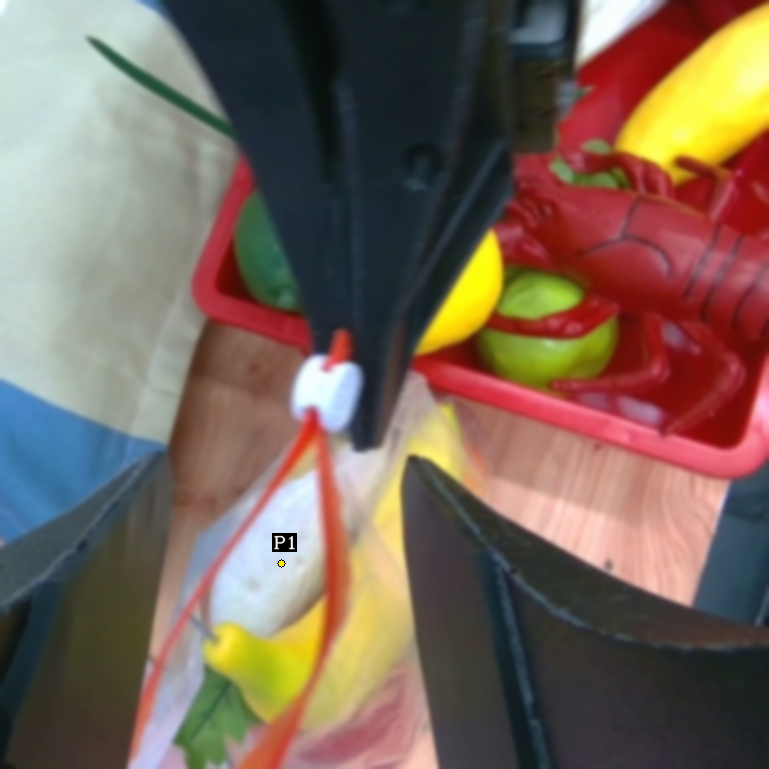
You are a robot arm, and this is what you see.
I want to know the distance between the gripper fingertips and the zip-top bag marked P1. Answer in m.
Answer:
~0.026 metres.
